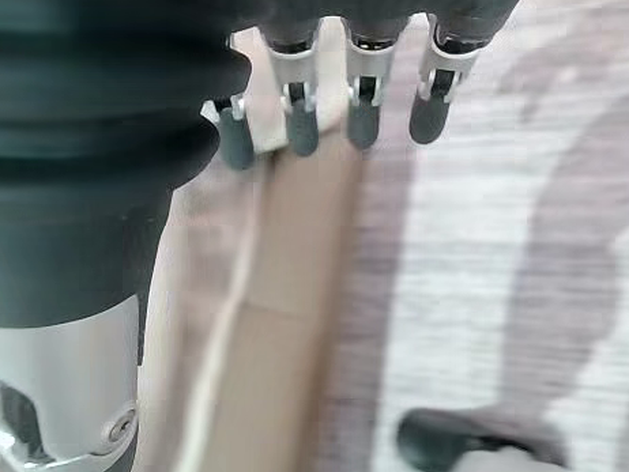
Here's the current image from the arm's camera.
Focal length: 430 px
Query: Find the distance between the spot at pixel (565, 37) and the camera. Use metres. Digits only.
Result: 0.734
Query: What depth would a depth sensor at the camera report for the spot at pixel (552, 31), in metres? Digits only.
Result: 0.745
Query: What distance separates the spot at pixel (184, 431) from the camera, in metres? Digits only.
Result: 0.387
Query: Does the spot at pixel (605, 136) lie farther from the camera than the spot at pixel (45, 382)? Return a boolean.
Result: true
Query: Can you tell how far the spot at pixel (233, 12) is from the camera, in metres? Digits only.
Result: 0.061
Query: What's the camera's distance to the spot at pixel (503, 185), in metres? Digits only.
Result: 0.669
